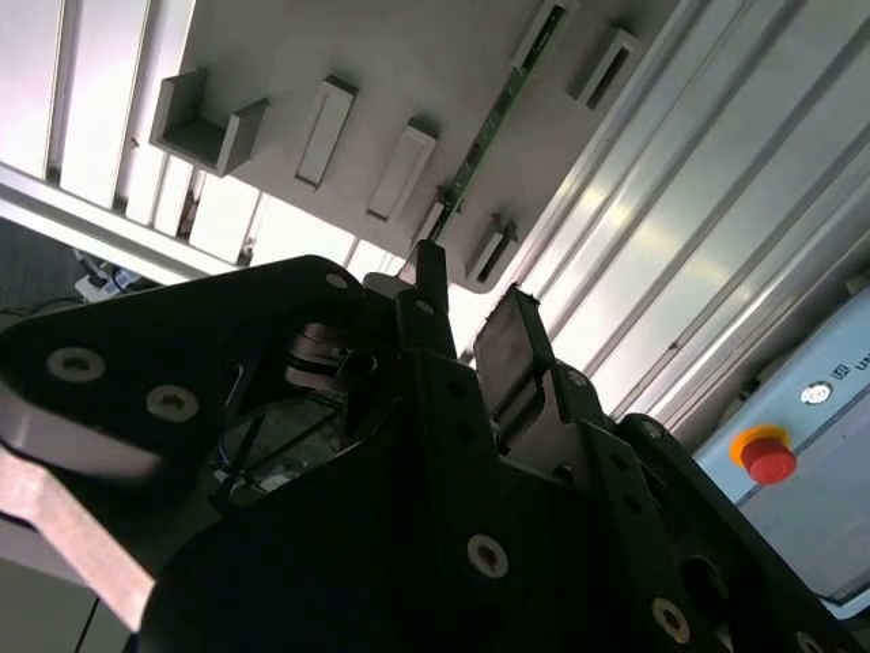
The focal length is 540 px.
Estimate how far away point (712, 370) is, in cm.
36.8
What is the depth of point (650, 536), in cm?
8.1
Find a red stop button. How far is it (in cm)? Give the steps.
Pixel: (768, 461)
Endpoints: (751, 441), (784, 479)
Apparent size = sqrt((784 - 751)**2 + (479 - 441)**2) = 50 px
True size ~ 3.0 cm
Depth = focal length * true size / apparent size = 540 * 3.0 / 50 = 32.4 cm
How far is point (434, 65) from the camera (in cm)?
27.0
